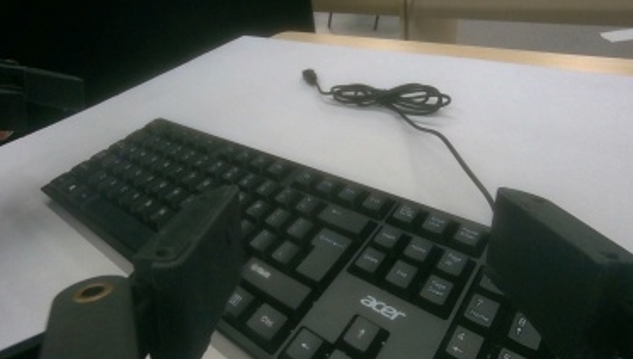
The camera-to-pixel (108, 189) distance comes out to thirty-one centimetres.
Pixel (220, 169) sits thirty centimetres from the camera.
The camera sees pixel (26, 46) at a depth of forty-nine centimetres.
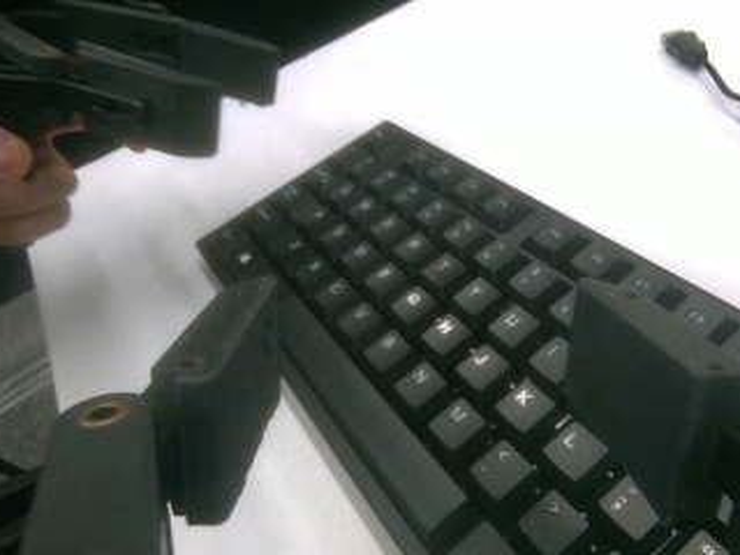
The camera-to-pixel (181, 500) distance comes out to seven centimetres.
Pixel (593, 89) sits twenty-nine centimetres from the camera.
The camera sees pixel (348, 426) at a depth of seventeen centimetres.
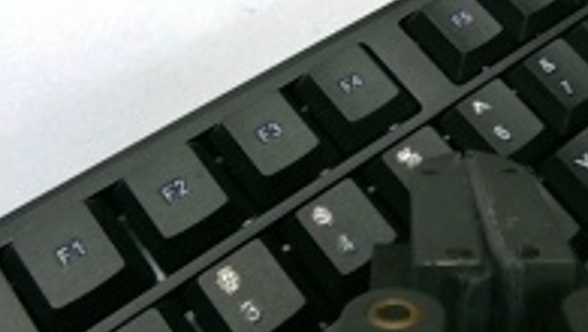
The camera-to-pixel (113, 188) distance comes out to twelve centimetres.
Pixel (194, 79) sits fifteen centimetres from the camera.
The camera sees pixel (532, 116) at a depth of twelve centimetres.
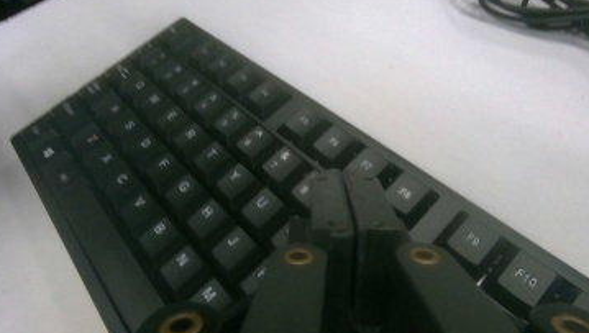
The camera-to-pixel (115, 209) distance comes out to sixteen centimetres.
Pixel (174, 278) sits fourteen centimetres from the camera.
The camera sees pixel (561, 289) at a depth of ten centimetres.
